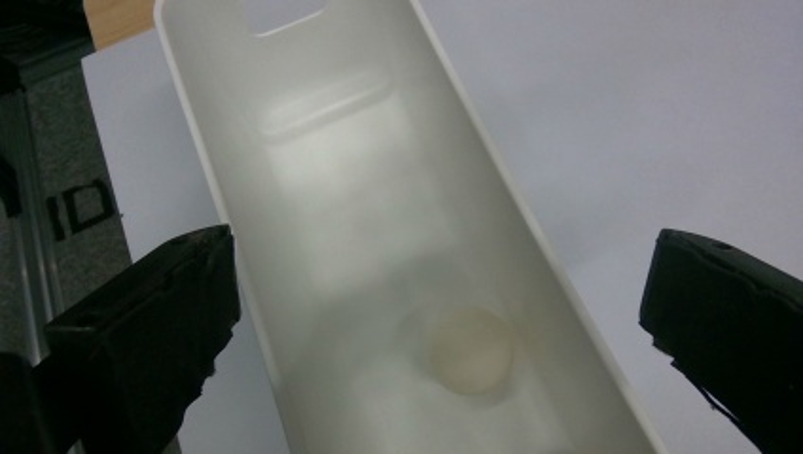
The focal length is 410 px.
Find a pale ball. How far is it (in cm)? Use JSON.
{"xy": [470, 349], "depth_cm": 21.0}
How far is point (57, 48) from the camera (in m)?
1.169
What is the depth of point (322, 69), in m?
0.241
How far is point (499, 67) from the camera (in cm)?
25.3
